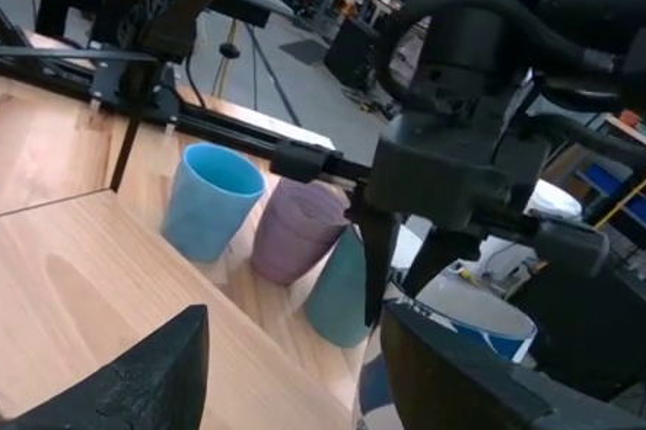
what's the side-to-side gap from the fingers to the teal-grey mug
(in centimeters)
right by 7.6 centimeters

